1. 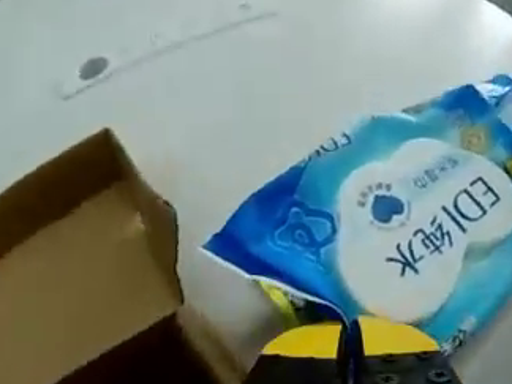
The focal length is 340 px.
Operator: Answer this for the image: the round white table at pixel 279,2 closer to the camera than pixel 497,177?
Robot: No
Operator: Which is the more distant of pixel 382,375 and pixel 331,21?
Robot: Pixel 331,21 sits farther back.
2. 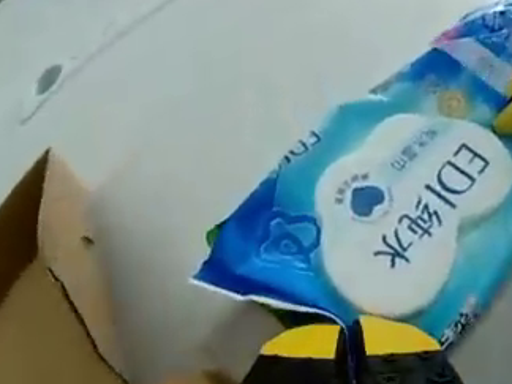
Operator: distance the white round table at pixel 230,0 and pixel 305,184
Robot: Looks like 22.9 cm.
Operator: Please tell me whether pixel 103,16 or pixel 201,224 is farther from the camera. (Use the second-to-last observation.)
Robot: I'd go with pixel 103,16.
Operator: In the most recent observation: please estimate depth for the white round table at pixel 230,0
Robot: 28.0 cm from the camera.
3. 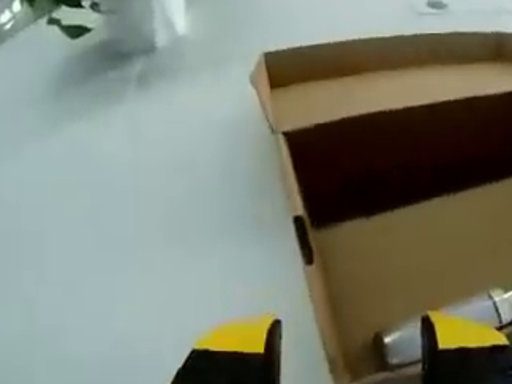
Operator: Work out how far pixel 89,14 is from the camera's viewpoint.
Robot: 69.4 cm from the camera.
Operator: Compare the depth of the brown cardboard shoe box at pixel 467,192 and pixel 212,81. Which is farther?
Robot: Pixel 212,81 is further.
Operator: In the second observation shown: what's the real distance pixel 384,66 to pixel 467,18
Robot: roughly 6.9 cm
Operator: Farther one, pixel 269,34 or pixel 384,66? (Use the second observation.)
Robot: Pixel 269,34 is farther.
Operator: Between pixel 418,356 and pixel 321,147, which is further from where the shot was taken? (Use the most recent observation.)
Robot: Pixel 321,147 is further away.
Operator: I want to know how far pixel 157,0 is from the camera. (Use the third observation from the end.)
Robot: Maybe 43.0 cm.
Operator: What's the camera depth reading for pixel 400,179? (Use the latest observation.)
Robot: 24.8 cm from the camera.
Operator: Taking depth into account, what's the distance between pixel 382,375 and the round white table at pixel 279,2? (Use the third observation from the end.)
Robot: roughly 46.1 cm
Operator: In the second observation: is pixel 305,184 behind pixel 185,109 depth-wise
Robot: No
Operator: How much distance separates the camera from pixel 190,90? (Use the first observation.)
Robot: Estimated at 31.3 cm.
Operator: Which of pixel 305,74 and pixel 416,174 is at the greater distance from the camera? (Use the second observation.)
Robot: Pixel 305,74 is more distant.
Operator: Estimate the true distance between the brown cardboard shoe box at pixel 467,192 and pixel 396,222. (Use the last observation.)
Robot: ~7.2 cm
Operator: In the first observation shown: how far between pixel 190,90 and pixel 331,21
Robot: Around 21.0 cm, point to point.
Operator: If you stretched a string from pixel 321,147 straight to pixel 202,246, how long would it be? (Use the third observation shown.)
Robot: About 13.0 cm.
